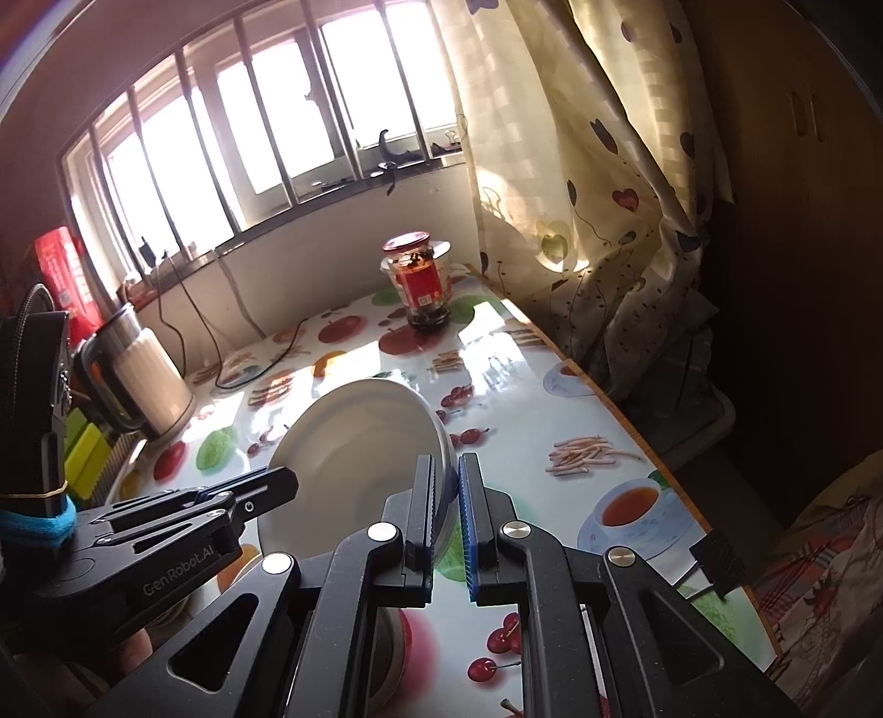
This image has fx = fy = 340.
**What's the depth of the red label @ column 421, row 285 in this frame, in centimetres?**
roughly 44.4 centimetres

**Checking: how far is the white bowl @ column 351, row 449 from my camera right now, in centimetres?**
roughly 16.9 centimetres

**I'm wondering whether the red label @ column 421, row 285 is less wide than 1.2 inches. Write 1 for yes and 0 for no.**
0

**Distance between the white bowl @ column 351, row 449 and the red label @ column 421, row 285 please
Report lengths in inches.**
roughly 12.5 inches

